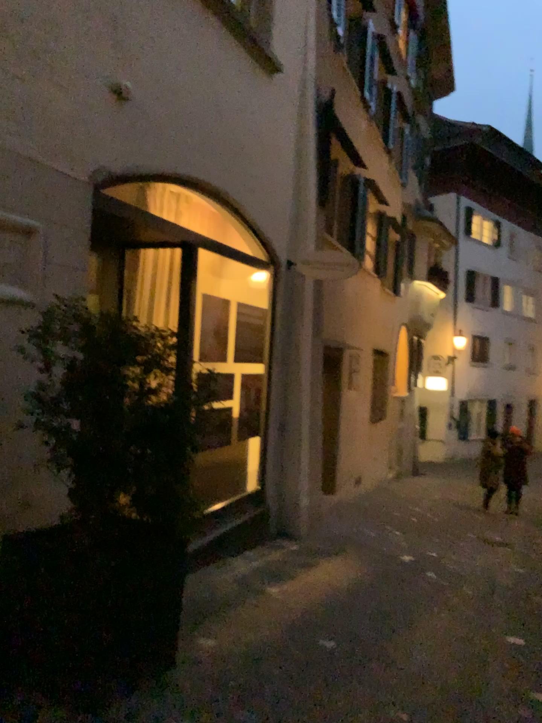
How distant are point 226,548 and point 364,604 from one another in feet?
4.32

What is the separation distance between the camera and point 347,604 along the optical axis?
4031 millimetres

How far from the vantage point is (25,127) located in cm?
277

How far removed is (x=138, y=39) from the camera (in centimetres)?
352

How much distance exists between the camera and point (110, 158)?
3.33 metres

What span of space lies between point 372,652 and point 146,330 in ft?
7.04

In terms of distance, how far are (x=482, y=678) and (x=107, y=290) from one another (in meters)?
3.41

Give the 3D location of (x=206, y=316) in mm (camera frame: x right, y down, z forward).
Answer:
(-501, -292, 4727)

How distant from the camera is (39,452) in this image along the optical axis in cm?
294

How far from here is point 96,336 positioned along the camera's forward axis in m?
2.47

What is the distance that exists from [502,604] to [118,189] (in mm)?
4031

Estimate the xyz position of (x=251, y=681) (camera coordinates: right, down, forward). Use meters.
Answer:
(-0.09, 1.51, 2.78)

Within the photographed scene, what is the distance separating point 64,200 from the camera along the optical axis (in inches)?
119

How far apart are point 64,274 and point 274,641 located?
87.8 inches

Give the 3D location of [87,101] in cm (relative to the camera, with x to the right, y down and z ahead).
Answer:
(-95, -131, 314)

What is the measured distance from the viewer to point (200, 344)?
4.68m

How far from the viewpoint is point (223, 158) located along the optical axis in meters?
4.55
